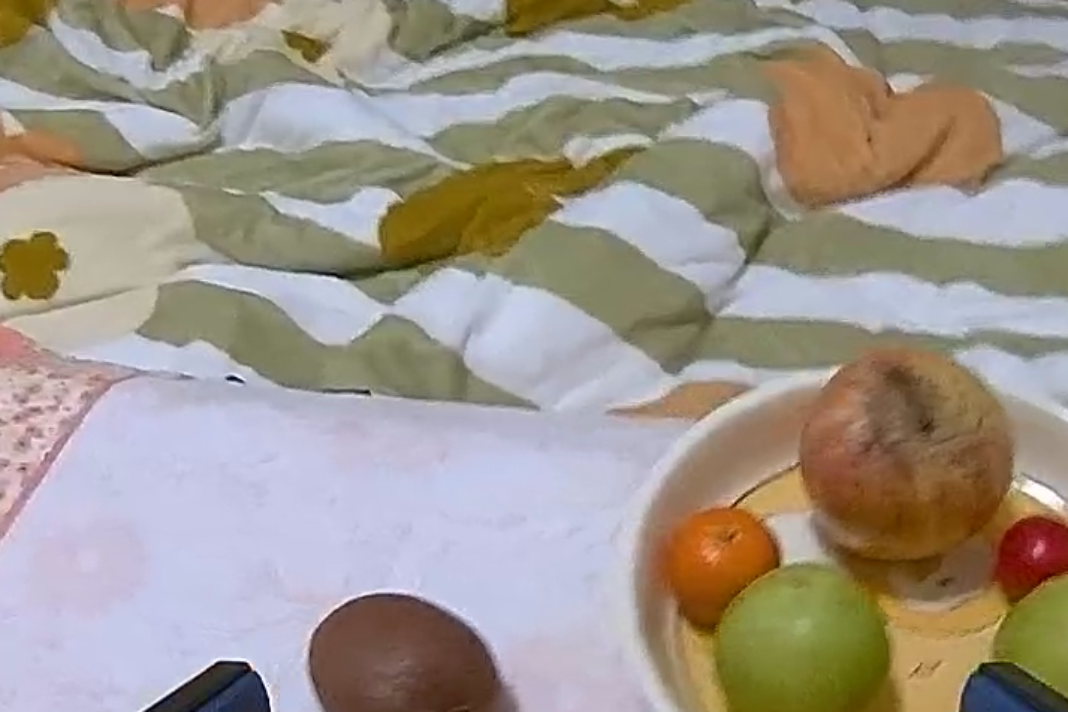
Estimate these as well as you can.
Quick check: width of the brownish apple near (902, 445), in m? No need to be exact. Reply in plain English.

From the image, the width of the brownish apple near (902, 445) is estimated at 0.07 m.

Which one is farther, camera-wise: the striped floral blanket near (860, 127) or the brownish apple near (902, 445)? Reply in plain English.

Of the two, the striped floral blanket near (860, 127) and the brownish apple near (902, 445), the farther is the striped floral blanket.

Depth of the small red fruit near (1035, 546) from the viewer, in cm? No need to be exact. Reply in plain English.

Along the camera's viewing axis, the small red fruit near (1035, 546) is 35 cm out.

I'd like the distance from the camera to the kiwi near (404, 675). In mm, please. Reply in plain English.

The kiwi near (404, 675) has a depth from the camera of 316 mm.

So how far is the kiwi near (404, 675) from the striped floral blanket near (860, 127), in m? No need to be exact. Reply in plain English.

A string stretched from the kiwi near (404, 675) to the striped floral blanket near (860, 127) would measure 0.73 m.

